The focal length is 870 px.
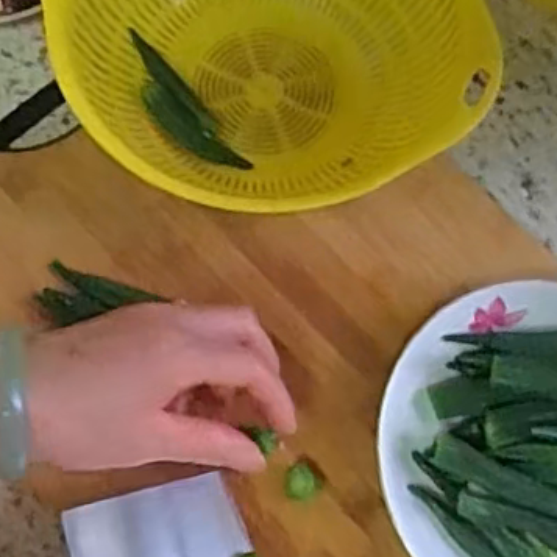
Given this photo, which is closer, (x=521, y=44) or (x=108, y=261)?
(x=108, y=261)

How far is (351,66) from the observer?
20.33 inches

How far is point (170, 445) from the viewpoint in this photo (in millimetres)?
389

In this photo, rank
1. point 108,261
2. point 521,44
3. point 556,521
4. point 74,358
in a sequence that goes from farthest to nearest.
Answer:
point 521,44
point 108,261
point 556,521
point 74,358

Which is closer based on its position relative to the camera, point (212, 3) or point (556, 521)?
point (556, 521)

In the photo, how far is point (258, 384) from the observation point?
0.406 meters

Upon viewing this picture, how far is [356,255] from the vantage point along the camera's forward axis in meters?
0.495

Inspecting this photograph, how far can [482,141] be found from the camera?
1.775 ft

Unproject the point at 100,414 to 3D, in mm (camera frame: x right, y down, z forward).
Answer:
(-76, 58, 376)

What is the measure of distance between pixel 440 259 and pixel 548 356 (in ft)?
0.307

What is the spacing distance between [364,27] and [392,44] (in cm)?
2.2

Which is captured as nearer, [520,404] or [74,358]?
[74,358]

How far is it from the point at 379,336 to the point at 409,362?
42mm

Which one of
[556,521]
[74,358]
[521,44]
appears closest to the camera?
[74,358]

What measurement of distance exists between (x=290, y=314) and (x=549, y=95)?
0.223 m

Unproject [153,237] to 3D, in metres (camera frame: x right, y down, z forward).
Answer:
(-0.071, -0.023, 0.497)

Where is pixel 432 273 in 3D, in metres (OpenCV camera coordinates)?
(0.089, -0.003, 0.503)

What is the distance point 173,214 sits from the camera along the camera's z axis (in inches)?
19.66

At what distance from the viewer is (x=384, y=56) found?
1.655ft

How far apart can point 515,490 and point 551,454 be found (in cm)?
2.6

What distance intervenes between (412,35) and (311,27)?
0.066m

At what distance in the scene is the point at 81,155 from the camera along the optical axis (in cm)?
50.4

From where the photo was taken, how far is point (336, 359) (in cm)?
48.4
